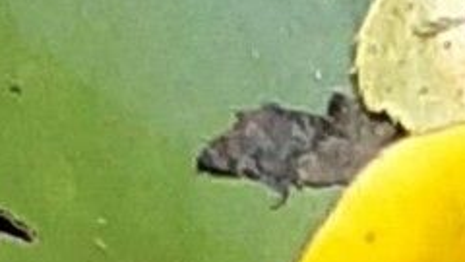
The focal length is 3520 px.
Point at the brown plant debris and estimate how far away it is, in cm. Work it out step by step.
Location: (299, 144)
Opposite edges: (196, 158), (400, 132)
Apparent size = sqrt((400 - 196)^2 + (158 - 132)^2) = 206 px
True size: about 1.5 cm
Distance from the camera = focal length * true size / apparent size = 3520 * 1.5 / 206 = 25.6 cm
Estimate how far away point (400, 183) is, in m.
0.240
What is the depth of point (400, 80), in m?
0.257
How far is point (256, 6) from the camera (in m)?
0.252
